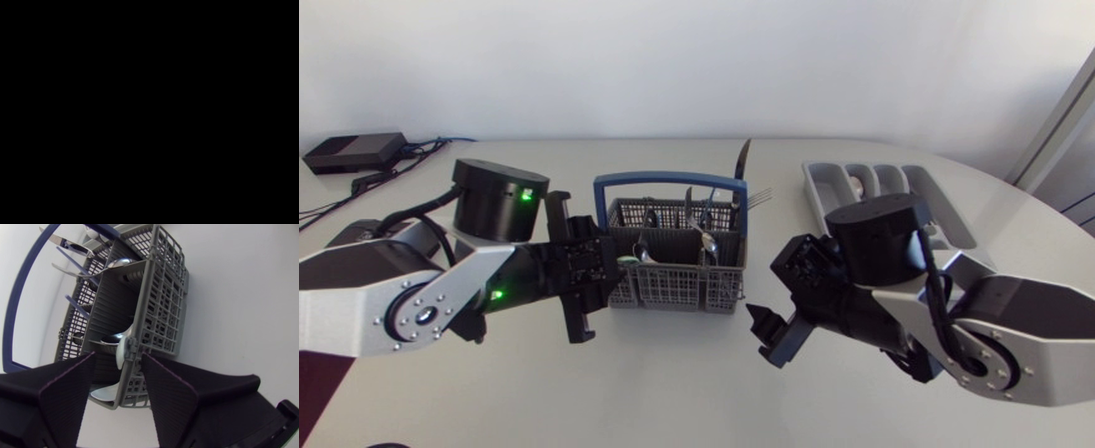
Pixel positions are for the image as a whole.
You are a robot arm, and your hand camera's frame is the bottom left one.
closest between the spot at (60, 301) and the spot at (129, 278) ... The spot at (129, 278).
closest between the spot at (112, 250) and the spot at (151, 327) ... The spot at (151, 327).
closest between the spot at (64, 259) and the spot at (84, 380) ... The spot at (84, 380).
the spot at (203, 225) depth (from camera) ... 9.7 inches.
